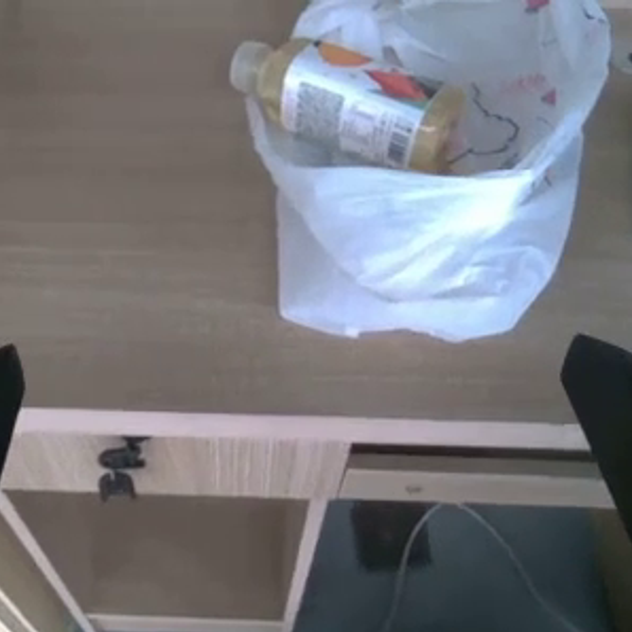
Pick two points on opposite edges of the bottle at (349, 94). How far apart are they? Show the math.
Real span ≈ 6.4 cm
Endpoints: (331, 145), (364, 56)
Apparent span = √((364 − 331)² + (145 − 56)²) = 95 px
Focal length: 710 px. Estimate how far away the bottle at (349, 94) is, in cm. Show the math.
Depth = focal length × real span ÷ apparent span = 710 × 6.4 ÷ 95 = 47.8 cm
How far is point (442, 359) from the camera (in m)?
0.429
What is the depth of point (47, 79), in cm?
58.8
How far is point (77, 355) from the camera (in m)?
0.430
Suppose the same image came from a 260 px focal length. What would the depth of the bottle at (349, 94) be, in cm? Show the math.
Depth = focal length × real span ÷ apparent span = 260 × 6.4 ÷ 95 = 17.5 cm
